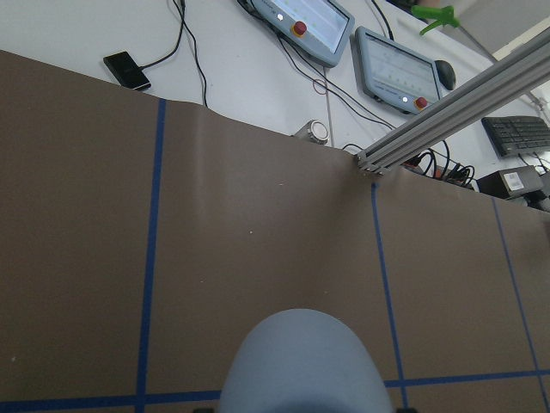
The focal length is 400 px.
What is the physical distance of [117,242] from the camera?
48.3cm

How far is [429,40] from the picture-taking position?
132.3 cm

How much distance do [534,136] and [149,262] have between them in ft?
4.81

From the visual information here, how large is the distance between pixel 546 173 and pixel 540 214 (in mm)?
344

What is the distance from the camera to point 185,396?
462 millimetres

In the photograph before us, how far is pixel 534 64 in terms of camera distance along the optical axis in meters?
0.49

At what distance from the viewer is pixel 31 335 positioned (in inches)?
16.04

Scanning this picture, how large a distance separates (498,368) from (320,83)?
704mm

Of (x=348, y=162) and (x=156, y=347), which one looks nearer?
(x=156, y=347)

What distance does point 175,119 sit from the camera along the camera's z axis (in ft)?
1.92

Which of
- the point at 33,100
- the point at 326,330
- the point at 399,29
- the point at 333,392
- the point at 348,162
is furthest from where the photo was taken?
the point at 399,29

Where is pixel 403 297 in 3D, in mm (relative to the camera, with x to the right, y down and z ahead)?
(224, 155, 695)

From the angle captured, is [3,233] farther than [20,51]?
No

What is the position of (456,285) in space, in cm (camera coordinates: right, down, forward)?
(35.5, 15.0, 78.0)

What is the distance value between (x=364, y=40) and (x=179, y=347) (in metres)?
0.92

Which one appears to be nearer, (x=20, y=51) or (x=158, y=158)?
(x=158, y=158)

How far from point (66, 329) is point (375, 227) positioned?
19.98 inches

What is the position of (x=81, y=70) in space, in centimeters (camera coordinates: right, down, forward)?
(-31.4, -22.4, 64.5)

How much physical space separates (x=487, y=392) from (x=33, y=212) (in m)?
0.78

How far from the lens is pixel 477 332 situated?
2.499ft

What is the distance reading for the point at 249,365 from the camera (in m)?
0.16

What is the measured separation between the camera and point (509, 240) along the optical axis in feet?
3.07

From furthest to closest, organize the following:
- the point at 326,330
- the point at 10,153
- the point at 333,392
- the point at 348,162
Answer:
the point at 348,162, the point at 10,153, the point at 326,330, the point at 333,392
